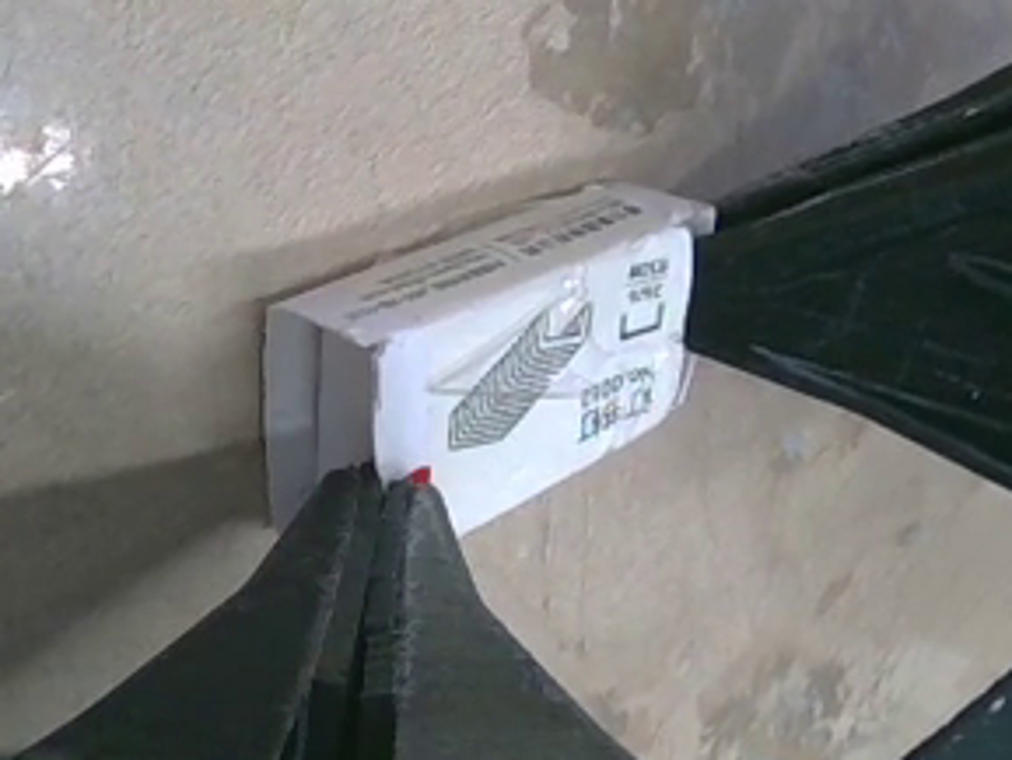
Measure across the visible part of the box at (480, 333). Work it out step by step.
Real span ~ 3.2 cm
Edge pixels: (447, 244), (540, 490)
Span in pixels = sqrt((540 - 447)**2 + (490 - 244)**2) = 263 px
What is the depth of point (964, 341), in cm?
16.6
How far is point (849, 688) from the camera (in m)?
0.298
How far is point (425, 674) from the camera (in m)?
0.089
